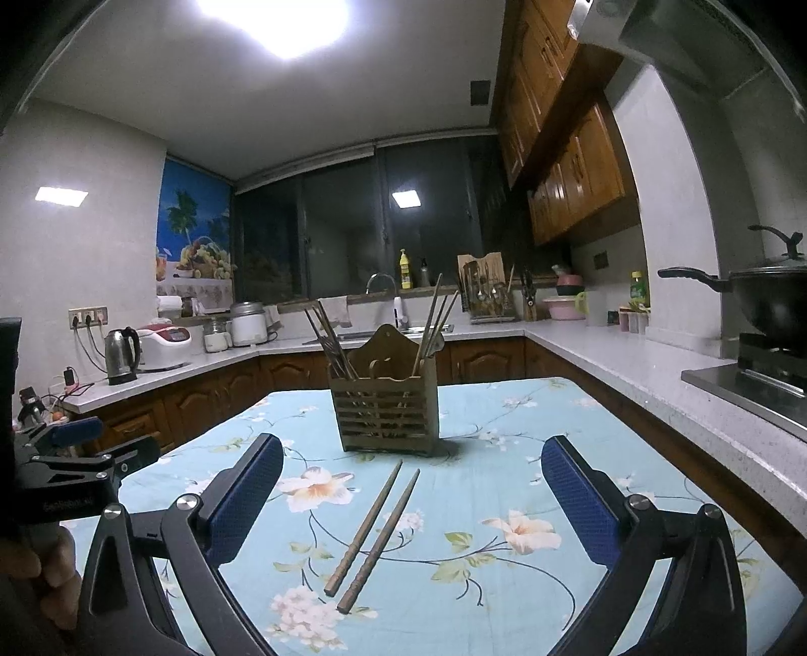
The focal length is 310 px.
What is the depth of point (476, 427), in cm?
49.5
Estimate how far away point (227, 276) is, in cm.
223.6
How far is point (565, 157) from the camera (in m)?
1.073
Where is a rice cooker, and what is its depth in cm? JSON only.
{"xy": [247, 320], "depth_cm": 187.3}
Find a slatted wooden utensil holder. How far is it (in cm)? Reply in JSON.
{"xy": [388, 408], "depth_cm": 42.5}
